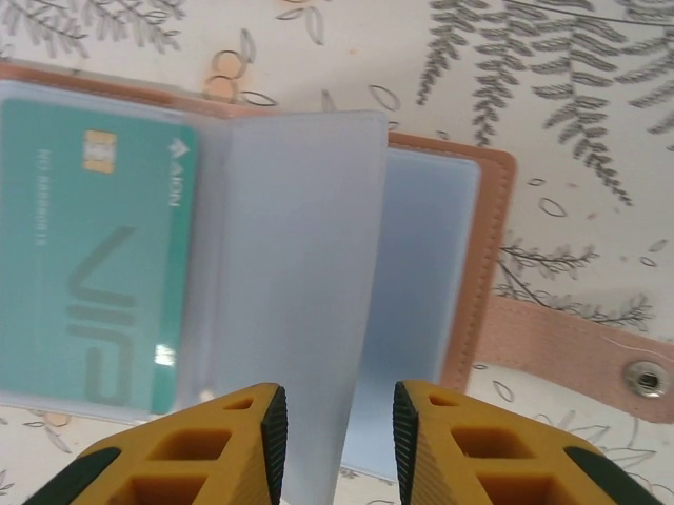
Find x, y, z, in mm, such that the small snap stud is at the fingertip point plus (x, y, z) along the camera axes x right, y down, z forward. (93, 5, 31)
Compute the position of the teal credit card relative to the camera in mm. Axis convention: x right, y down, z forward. (-68, -18, 117)
